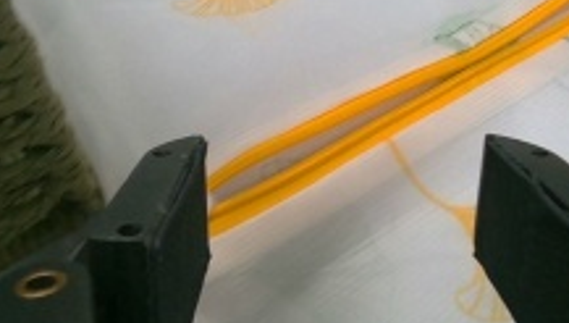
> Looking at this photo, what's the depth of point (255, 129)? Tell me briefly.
In camera coordinates, point (255, 129) has a depth of 0.16 meters.
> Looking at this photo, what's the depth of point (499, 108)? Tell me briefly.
In camera coordinates, point (499, 108) has a depth of 0.17 meters.
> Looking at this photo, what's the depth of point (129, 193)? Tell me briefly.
In camera coordinates, point (129, 193) has a depth of 0.08 meters.
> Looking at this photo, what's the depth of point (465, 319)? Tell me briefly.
In camera coordinates, point (465, 319) has a depth of 0.14 meters.
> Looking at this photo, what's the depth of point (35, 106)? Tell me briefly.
In camera coordinates, point (35, 106) has a depth of 0.11 meters.
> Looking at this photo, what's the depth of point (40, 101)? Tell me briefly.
In camera coordinates, point (40, 101) has a depth of 0.11 meters.
